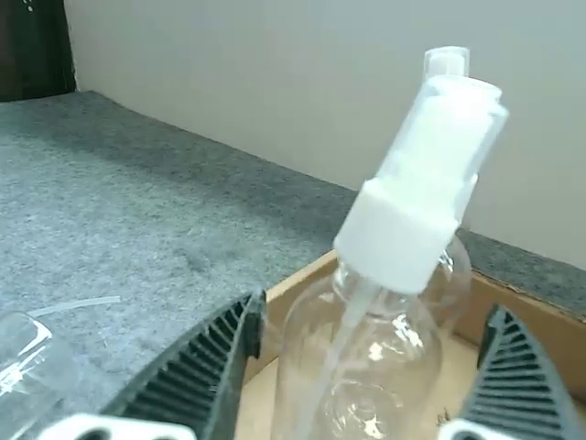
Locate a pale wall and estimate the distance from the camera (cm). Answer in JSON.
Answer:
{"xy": [275, 73], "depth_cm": 39.7}

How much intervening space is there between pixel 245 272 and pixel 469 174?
199 millimetres

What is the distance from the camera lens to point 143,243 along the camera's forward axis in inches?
11.13

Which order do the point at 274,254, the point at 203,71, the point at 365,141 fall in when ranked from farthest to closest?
1. the point at 203,71
2. the point at 365,141
3. the point at 274,254

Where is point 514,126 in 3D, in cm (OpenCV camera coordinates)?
(15.2, -6.7, 29.9)

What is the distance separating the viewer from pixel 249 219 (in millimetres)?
324

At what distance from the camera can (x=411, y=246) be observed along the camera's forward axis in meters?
0.08

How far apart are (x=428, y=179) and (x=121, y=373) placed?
17.2 centimetres

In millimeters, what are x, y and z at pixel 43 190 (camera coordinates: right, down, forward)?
(-209, -25, 334)

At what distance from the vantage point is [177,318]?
0.22m

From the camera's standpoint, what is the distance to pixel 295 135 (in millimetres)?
409

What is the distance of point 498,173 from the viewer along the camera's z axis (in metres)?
0.32

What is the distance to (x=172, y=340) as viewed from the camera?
0.21 m

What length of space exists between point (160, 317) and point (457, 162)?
18.9 cm

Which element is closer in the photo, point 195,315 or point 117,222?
point 195,315

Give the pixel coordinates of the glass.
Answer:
(352,366)

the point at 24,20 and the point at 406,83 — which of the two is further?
the point at 24,20

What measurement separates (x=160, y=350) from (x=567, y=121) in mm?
291

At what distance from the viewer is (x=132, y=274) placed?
25.3 cm
